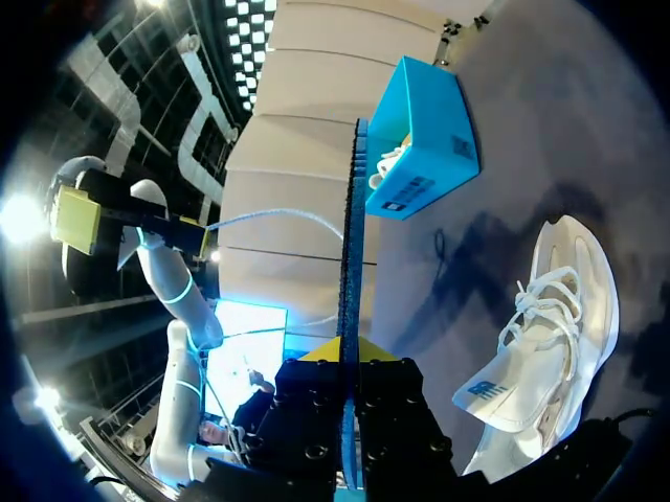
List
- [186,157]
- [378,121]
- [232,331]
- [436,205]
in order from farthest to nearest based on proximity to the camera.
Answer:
[186,157], [232,331], [378,121], [436,205]

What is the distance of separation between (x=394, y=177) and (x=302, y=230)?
1.476 m

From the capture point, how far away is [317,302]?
1.916m

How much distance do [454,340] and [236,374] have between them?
5.691 feet

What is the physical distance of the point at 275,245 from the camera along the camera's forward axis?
1.788 meters

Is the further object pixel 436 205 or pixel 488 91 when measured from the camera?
pixel 436 205

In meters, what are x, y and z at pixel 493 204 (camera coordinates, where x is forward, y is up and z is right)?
(0.293, 0.085, 0.230)

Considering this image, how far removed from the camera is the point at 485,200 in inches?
12.28

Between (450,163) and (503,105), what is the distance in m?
0.159

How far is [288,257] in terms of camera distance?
1822 mm

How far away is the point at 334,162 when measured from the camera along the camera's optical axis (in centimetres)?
175.9

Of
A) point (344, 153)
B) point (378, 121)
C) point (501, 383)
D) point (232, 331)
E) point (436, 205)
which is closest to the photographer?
point (501, 383)

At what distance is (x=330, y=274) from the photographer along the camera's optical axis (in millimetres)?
1900

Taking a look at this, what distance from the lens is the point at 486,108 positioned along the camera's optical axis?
0.280 metres

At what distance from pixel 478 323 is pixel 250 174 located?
188.6 cm

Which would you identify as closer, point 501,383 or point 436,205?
point 501,383

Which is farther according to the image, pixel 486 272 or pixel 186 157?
pixel 186 157

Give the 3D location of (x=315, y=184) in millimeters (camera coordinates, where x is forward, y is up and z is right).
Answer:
(1737, 602, -284)

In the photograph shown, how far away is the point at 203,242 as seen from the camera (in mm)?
132

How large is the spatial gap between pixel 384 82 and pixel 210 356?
289.8 cm

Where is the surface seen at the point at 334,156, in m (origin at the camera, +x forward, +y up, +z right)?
(1.781, 0.883, -0.136)

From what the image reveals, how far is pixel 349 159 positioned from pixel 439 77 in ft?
5.080

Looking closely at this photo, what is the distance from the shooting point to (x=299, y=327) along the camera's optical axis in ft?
6.105
